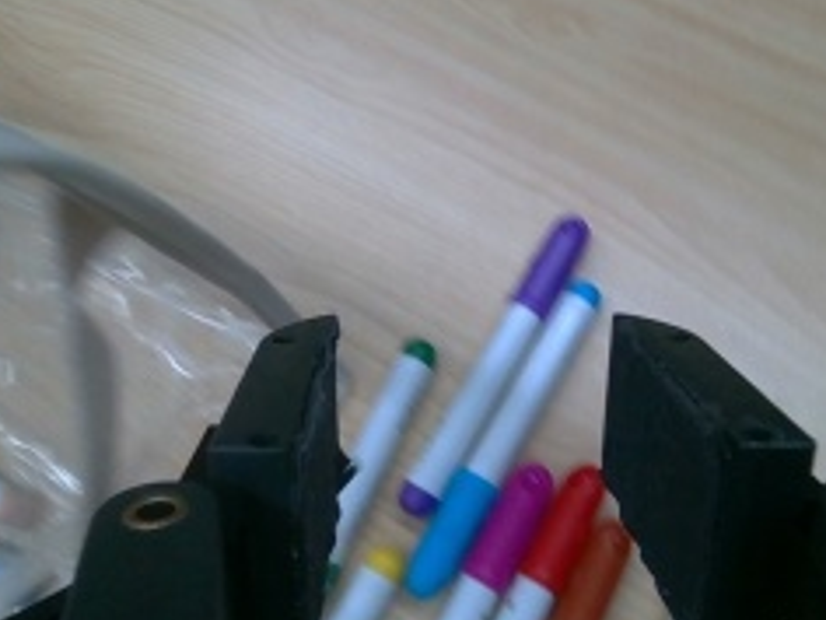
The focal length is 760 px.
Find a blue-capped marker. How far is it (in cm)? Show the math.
Position in the image: (453, 530)
Endpoints: (417, 593), (587, 282)
Apparent size = √((587 − 417)² + (593 − 282)²) = 354 px
True size ≈ 13.3 cm
Depth = focal length × true size ÷ apparent size = 760 × 13.3 ÷ 354 = 28.6 cm
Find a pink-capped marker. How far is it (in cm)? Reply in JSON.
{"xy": [505, 541], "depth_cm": 26.7}
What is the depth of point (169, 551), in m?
0.065
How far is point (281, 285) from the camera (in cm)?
32.4
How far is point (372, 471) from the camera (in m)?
0.282
